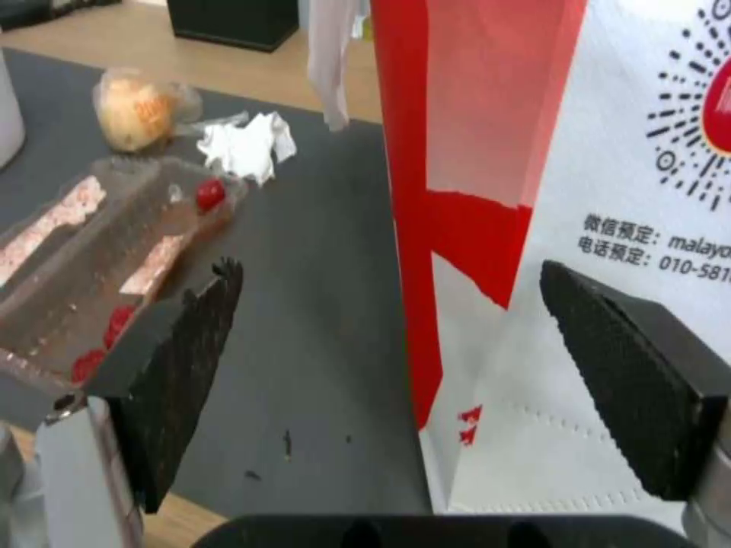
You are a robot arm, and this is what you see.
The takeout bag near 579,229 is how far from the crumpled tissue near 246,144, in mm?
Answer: 380mm
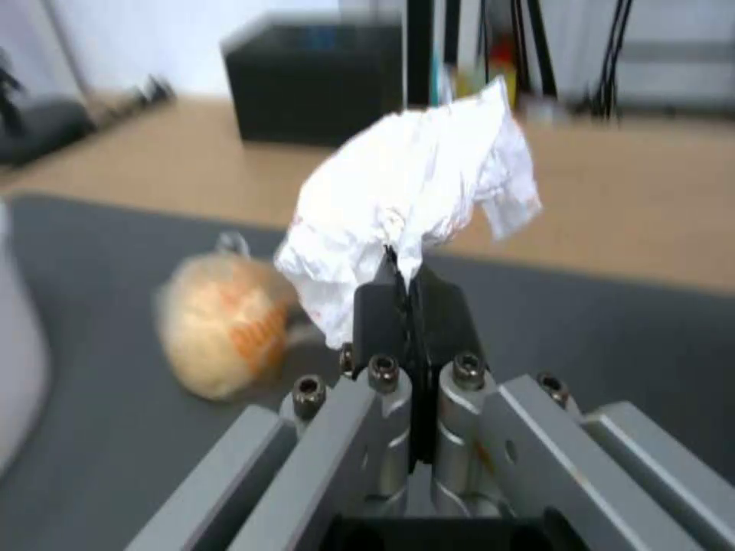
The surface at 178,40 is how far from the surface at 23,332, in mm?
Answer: 525mm
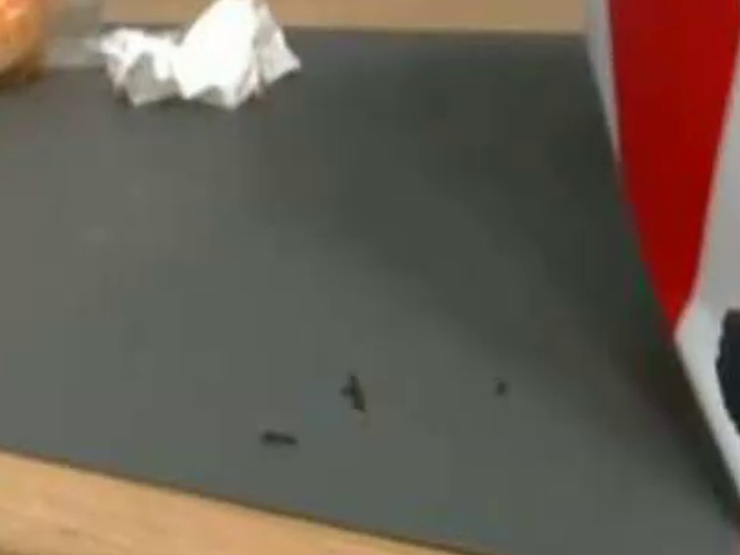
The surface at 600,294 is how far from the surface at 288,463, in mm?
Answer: 133mm
